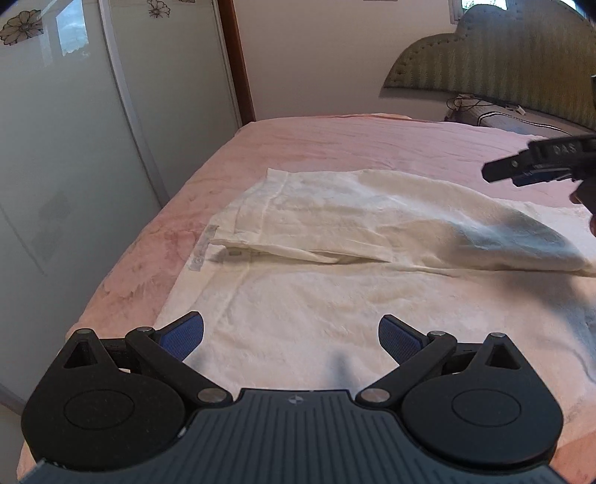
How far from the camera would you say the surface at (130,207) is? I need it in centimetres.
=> 67.2 centimetres
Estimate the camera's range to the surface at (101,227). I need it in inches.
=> 22.4 inches
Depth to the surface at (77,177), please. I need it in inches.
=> 18.9 inches
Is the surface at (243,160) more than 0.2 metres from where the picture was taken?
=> yes
